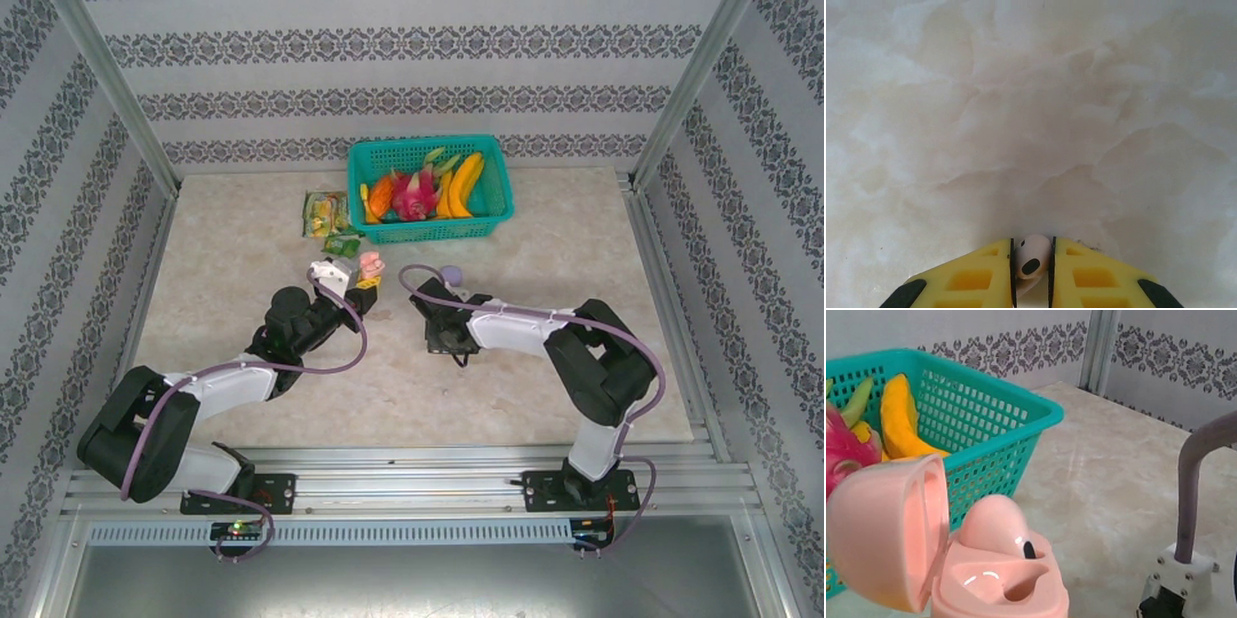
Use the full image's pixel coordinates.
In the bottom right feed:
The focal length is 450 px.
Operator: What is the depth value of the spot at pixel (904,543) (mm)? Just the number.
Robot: 63
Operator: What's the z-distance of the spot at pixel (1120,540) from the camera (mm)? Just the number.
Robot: 443
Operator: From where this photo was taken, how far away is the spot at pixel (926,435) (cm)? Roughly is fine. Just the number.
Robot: 56
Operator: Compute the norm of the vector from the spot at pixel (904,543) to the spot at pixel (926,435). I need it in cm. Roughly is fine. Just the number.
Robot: 51
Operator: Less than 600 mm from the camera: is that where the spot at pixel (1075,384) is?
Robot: Nope
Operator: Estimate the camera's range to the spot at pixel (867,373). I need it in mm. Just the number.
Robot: 523
